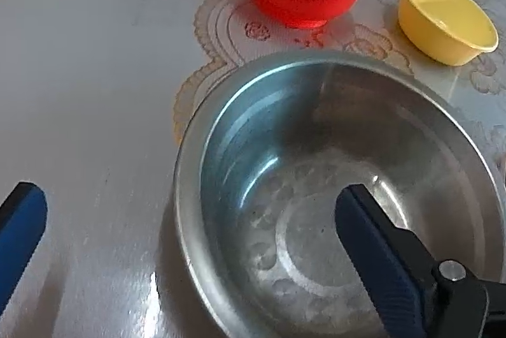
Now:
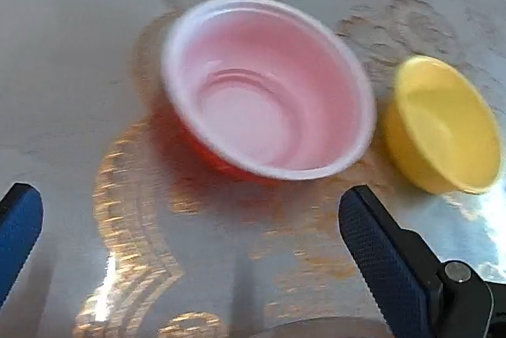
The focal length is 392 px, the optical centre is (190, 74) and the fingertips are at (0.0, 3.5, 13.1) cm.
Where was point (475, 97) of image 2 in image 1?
[475, 7]
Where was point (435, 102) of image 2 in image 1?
[440, 9]
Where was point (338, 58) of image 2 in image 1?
out of view
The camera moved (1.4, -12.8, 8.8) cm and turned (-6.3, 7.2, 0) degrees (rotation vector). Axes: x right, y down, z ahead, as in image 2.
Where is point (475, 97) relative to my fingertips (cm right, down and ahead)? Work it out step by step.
Same point in image 1: (475, 7)
Lens distortion: too large to triangulate
Estimated depth ≈ 25.9 cm
Right of the camera ≈ 23.4 cm
Down from the camera ≈ 1.9 cm
Offset = (right, down, depth) - fingertips = (23.4, 1.9, 25.9) - (0.0, 3.5, 13.1) = (23.4, -1.6, 12.8) cm
Is that point where the fingertips would close? no
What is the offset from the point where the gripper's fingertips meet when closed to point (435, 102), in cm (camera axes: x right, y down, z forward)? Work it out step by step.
Same point in image 1: (440, 9)
Lens distortion: too large to triangulate
Estimated depth ≈ 27.9 cm
Right of the camera ≈ 20.3 cm
Down from the camera ≈ 2.4 cm
Offset = (right, down, depth) - fingertips = (20.3, 2.4, 27.9) - (0.0, 3.5, 13.1) = (20.3, -1.1, 14.8) cm
Is that point where the fingertips would close? no
